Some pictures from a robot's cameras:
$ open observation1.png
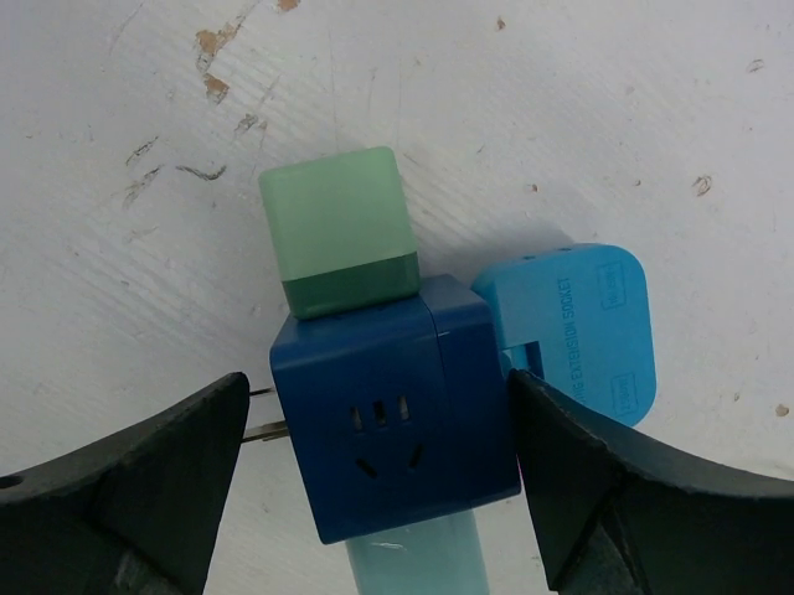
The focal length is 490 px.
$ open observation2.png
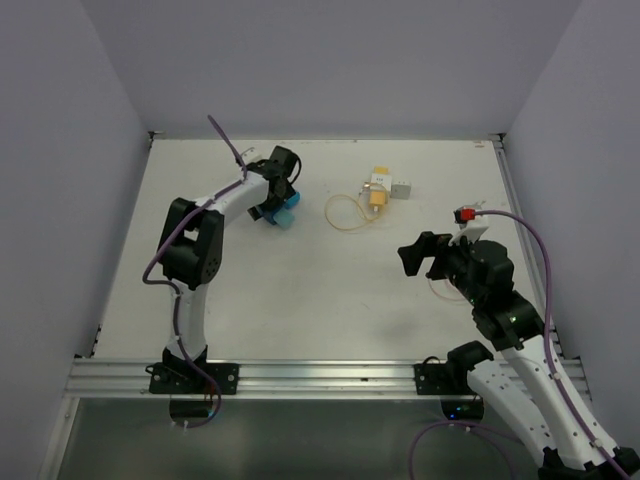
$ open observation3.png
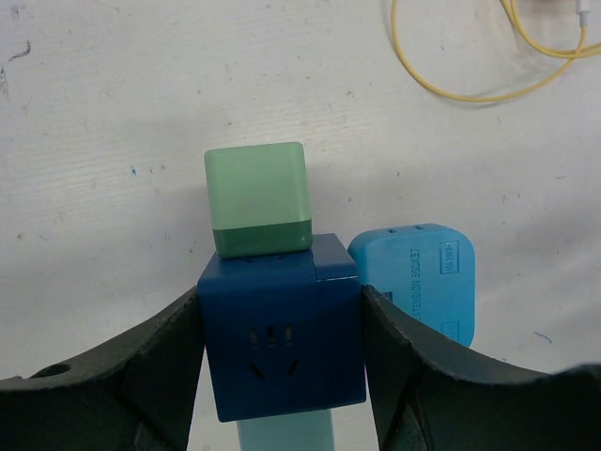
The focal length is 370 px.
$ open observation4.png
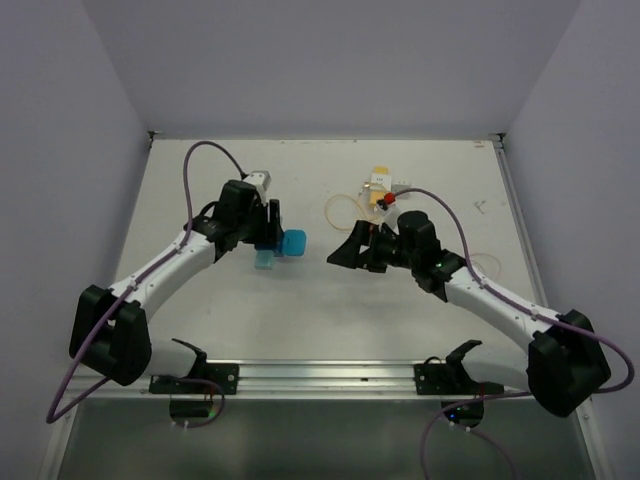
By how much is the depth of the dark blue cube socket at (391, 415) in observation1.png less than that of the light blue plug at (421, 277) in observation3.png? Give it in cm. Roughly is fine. 3
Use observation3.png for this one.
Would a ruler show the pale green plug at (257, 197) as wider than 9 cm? No.
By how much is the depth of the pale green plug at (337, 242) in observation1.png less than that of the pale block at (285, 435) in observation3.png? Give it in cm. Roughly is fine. 2
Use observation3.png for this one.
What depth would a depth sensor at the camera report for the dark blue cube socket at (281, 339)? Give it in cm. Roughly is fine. 13
